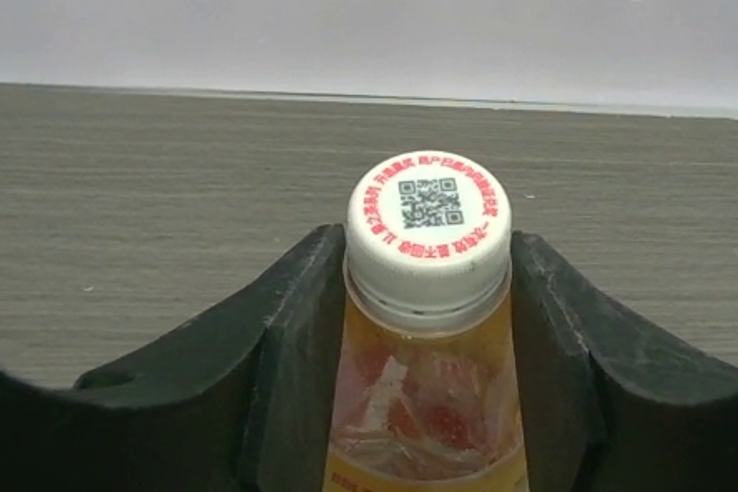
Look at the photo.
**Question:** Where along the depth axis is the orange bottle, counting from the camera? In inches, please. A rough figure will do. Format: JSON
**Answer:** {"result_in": 6}

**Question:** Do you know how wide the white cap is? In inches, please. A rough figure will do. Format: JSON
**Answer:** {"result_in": 1}

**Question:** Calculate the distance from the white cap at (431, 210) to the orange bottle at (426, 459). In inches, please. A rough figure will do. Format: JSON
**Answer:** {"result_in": 2}

